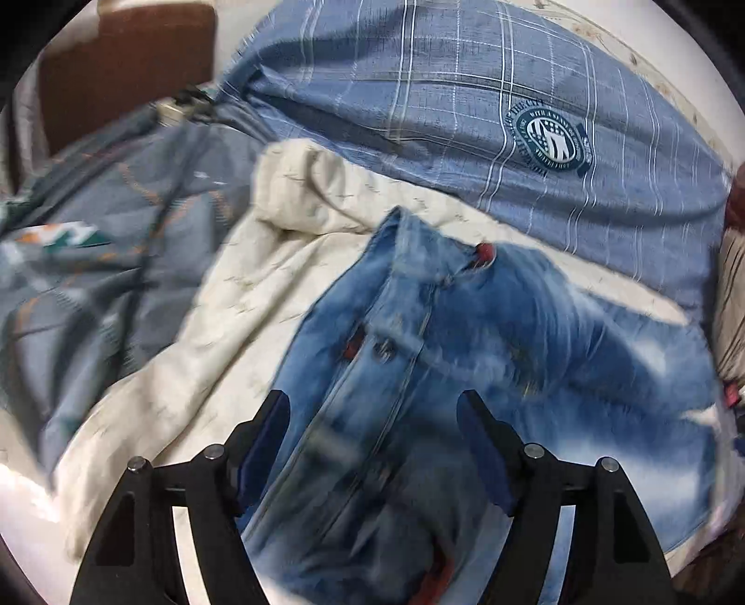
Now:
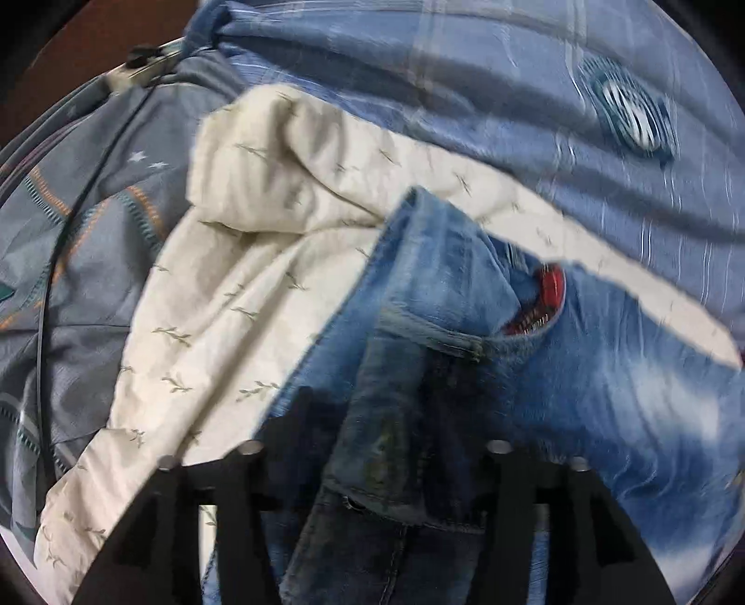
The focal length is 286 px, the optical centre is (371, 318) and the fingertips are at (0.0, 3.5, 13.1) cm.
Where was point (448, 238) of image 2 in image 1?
[422, 232]
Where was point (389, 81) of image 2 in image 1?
[372, 136]
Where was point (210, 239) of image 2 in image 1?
[264, 231]
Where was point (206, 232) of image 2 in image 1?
[261, 226]
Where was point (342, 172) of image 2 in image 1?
[343, 197]
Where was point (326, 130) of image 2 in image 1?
[334, 170]
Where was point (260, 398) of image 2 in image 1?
[297, 319]
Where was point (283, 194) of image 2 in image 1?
[309, 208]
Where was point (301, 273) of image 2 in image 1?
[319, 256]
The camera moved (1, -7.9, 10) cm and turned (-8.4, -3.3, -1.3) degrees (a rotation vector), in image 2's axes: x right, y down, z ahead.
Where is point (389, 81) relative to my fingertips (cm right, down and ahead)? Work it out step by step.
Match in image 1: (372, 136)
Lens distortion: too large to triangulate
Depth ≈ 19.7 cm
Right of the camera ≈ 1.7 cm
Down from the camera ≈ -22.0 cm
From the fingertips = (right, down, depth) − fingertips = (1.7, -22.0, 19.7) − (0.0, 3.5, 13.1) = (1.7, -25.5, 6.6) cm
Would the fingertips close on that exact spot? no
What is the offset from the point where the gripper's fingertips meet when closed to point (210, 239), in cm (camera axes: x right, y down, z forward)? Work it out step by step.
Match in image 1: (264, 231)
Lens distortion: too large to triangulate
Depth ≈ 15.7 cm
Right of the camera ≈ -10.3 cm
Down from the camera ≈ -5.1 cm
From the fingertips = (right, down, depth) − fingertips = (-10.3, -5.1, 15.7) − (0.0, 3.5, 13.1) = (-10.3, -8.6, 2.6) cm
Would the fingertips close on that exact spot? no
